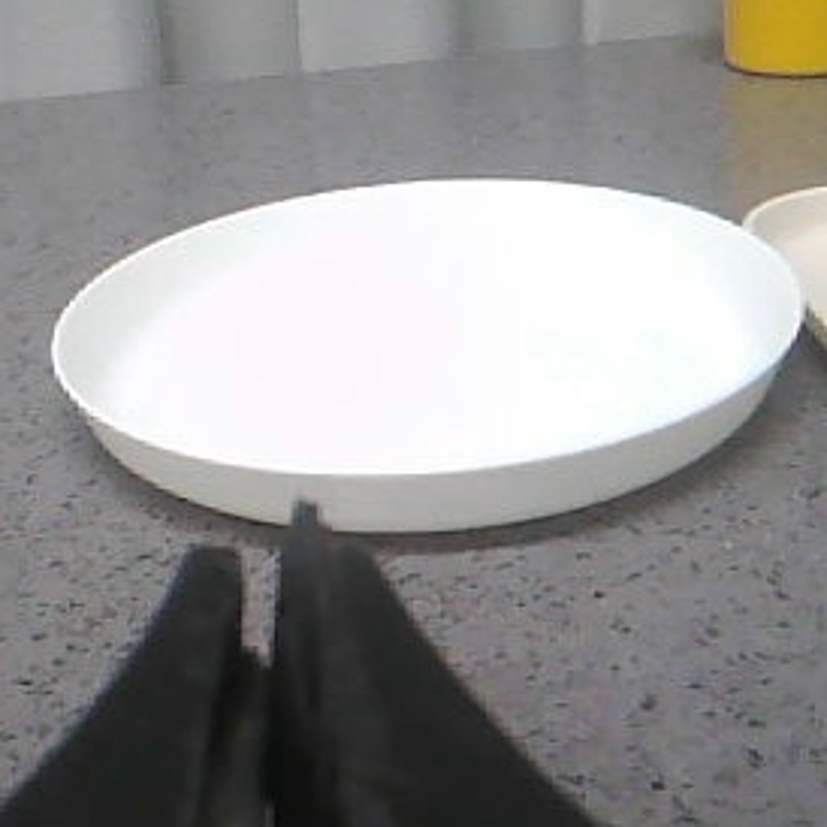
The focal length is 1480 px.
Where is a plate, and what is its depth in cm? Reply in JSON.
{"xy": [436, 336], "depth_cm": 40.0}
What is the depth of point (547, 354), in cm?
38.1
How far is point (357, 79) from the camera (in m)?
0.694
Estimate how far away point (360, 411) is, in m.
0.361
